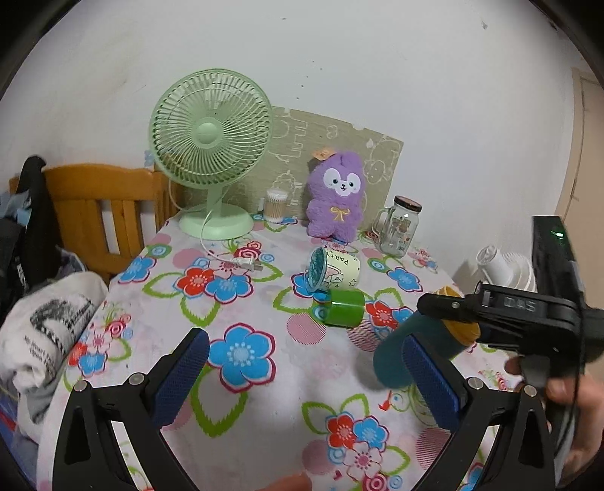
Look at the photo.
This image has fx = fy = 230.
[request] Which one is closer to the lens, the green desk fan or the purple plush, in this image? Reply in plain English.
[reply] Between the green desk fan and the purple plush, the one that comes first in depth is the green desk fan.
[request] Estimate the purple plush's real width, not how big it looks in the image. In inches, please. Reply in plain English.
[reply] The width across the purple plush works out to 4.7 inches.
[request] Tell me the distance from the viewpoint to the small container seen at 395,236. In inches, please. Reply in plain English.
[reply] Along the camera's viewing axis, the small container seen at 395,236 is 20.6 inches out.
